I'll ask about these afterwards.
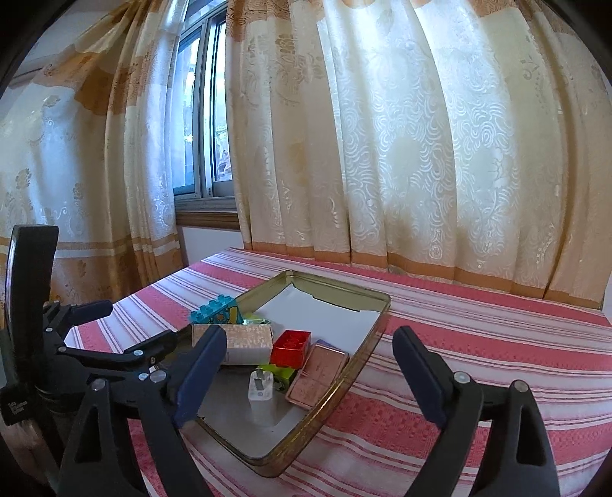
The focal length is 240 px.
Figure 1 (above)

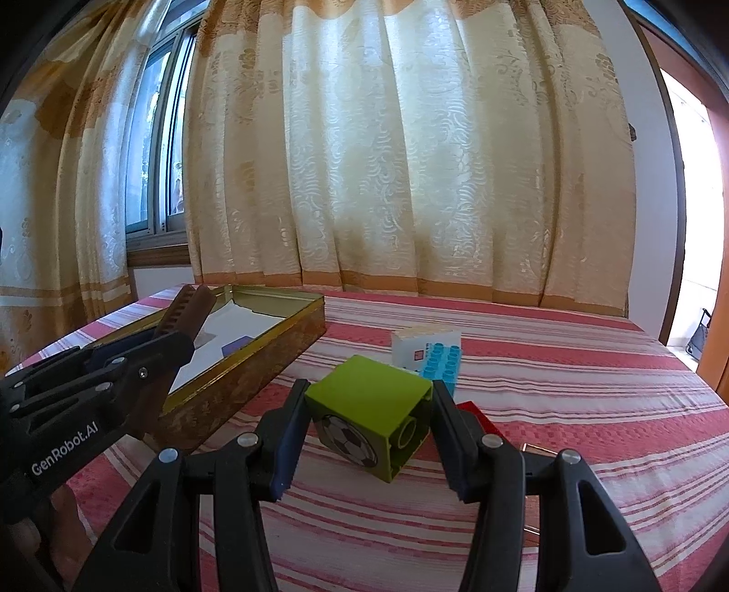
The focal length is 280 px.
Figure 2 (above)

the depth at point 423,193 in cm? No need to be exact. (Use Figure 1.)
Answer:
About 41 cm.
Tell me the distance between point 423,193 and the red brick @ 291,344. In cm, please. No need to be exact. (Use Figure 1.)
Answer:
That's roughly 38 cm.
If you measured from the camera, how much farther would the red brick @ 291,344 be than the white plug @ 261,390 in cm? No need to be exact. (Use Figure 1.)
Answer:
I'd say 5 cm.
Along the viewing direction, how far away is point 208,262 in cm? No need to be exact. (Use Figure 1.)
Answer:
Close to 61 cm.
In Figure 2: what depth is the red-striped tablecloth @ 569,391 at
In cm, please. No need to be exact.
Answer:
Its depth is about 24 cm.
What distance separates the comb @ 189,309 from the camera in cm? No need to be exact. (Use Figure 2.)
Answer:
Close to 14 cm.
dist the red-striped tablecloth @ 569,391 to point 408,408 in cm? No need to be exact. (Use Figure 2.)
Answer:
Straight line: 26 cm.
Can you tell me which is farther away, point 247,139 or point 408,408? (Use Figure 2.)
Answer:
Probably point 247,139.
